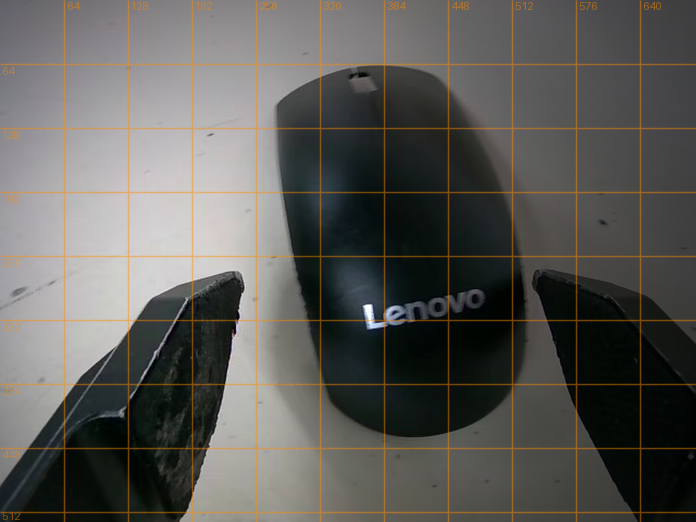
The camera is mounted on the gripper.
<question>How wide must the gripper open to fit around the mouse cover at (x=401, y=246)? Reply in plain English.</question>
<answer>Width-wise, the mouse cover at (x=401, y=246) comes in at 5.7 centimetres.</answer>
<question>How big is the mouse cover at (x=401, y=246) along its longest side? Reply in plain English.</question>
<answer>At its longest, the mouse cover at (x=401, y=246) measures roughly 10.4 centimetres.</answer>
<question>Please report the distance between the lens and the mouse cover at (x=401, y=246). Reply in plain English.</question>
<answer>The distance from the camera to the mouse cover at (x=401, y=246) is 9.7 centimetres.</answer>
